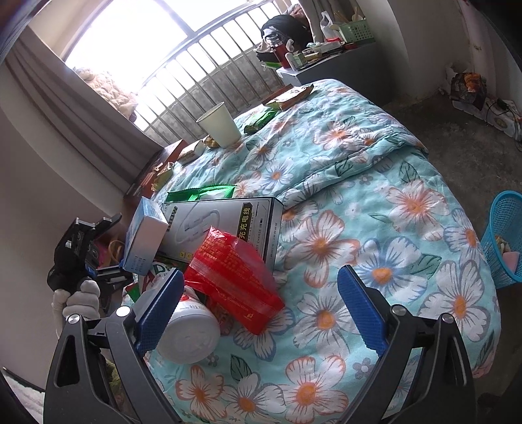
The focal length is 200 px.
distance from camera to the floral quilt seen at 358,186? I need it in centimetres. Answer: 20 cm
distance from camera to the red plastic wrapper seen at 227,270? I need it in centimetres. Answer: 17 cm
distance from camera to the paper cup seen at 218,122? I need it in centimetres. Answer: 37 cm
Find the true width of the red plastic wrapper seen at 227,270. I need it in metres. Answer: 0.06 m
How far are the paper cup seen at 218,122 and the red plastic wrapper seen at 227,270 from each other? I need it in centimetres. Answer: 31 cm
